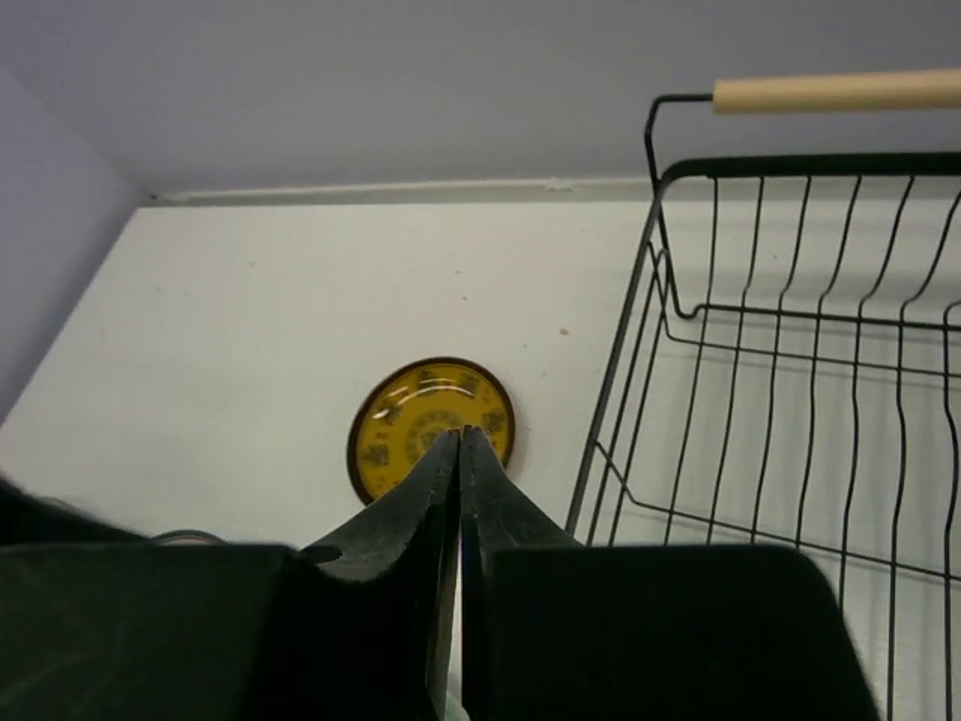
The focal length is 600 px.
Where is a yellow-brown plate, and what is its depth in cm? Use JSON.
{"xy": [431, 397], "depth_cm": 52.5}
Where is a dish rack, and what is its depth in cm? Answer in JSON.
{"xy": [778, 404], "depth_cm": 43.3}
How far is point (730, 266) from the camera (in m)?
0.501
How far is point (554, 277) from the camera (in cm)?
55.3
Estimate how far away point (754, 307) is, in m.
0.477
